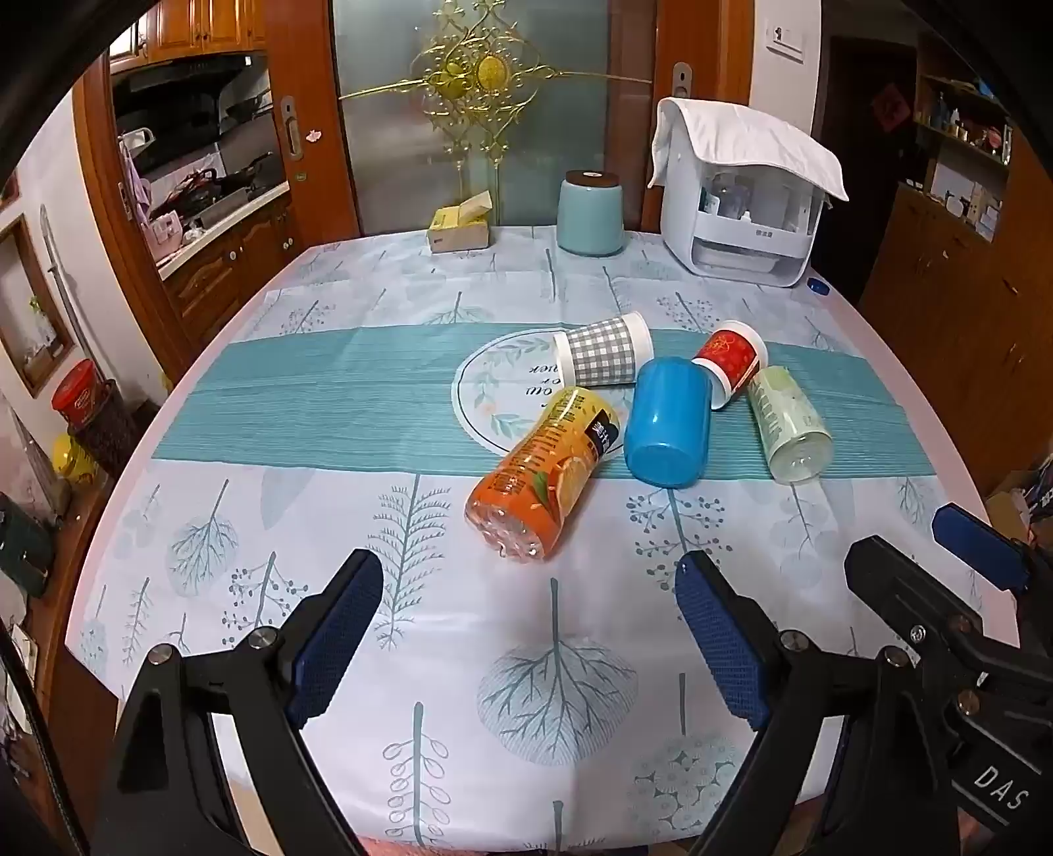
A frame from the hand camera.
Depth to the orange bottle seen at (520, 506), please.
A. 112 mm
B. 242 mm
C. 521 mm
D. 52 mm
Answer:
B.
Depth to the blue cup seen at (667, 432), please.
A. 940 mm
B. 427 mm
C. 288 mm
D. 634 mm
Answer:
C.
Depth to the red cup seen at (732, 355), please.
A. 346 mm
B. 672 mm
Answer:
A.
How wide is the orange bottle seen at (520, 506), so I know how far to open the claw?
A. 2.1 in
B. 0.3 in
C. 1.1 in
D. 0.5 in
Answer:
A.
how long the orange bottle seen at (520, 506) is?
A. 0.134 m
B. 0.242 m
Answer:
A.
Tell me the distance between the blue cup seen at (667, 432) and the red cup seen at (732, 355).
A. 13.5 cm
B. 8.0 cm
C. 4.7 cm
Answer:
A.
